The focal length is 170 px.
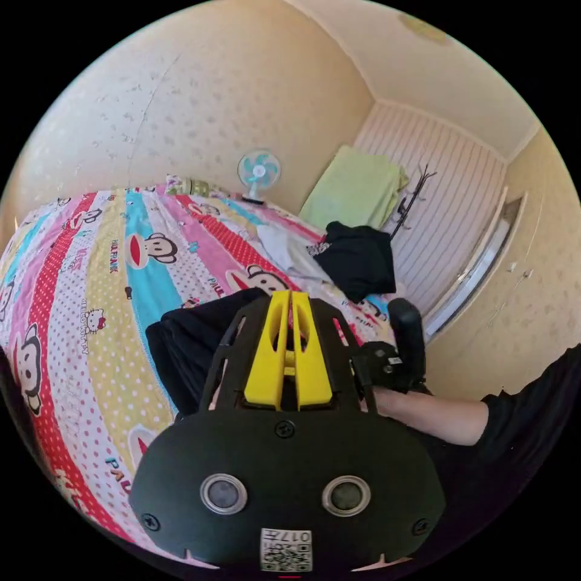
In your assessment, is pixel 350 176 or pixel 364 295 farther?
pixel 350 176

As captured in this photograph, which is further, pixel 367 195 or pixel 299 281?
pixel 367 195

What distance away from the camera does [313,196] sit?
2260mm

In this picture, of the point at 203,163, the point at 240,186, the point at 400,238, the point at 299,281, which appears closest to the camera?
the point at 299,281

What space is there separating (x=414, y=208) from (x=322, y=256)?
2.200 meters

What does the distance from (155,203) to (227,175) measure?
885 millimetres

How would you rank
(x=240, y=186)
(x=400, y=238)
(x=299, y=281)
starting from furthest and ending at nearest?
(x=400, y=238) > (x=240, y=186) > (x=299, y=281)

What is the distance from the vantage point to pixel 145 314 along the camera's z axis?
27.5 centimetres

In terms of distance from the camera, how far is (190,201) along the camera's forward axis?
36.54 inches

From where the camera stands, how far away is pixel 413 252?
6.712 feet

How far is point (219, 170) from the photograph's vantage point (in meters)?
1.246

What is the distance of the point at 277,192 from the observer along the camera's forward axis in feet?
6.177

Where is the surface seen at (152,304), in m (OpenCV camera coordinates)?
(-0.312, 0.014, 0.301)

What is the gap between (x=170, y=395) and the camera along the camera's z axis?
188mm

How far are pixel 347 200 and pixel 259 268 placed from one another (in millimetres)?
2095

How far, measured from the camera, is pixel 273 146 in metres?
1.398

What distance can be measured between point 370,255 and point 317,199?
199.3 cm

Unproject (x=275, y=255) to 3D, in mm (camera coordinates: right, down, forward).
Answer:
(-71, -166, 665)

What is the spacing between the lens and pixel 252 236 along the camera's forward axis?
29.77 inches

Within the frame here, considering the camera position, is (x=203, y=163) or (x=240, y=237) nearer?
(x=240, y=237)

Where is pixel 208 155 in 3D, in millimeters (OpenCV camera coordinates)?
(-744, -1244, 1071)

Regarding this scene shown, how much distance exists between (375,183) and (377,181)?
3.9 cm

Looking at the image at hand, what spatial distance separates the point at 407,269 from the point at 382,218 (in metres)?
0.818
